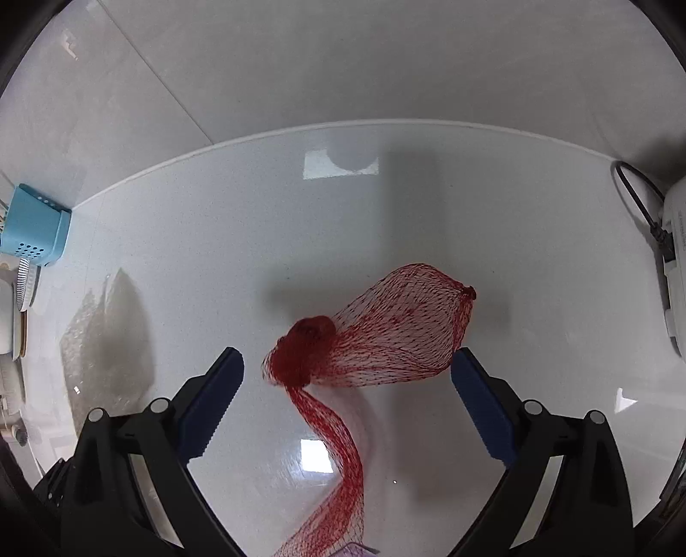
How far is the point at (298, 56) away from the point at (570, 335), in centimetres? 26
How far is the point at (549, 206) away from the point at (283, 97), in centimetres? 22
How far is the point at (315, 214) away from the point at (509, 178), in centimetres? 15
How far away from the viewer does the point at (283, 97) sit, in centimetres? 15
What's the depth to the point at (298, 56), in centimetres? 12
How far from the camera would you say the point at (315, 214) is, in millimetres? 171
